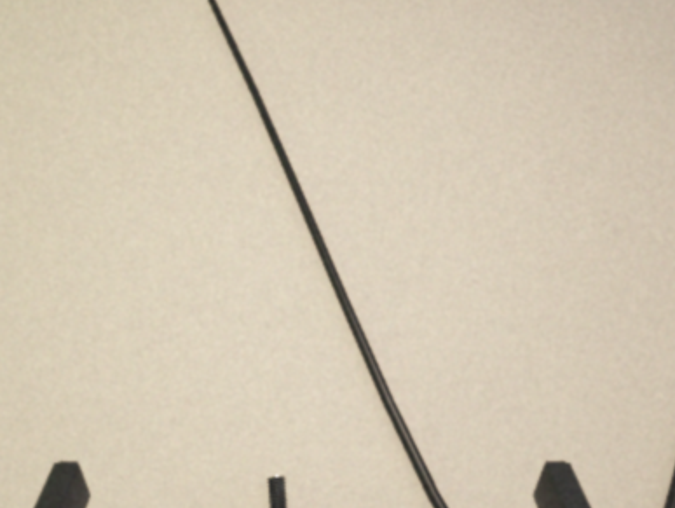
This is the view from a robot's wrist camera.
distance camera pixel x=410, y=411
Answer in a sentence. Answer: Pixel x=410, y=411 sits about 0.256 m away.
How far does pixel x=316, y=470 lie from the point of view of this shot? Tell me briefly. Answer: Maybe 0.235 m.
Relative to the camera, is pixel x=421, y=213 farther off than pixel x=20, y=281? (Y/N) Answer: Y.
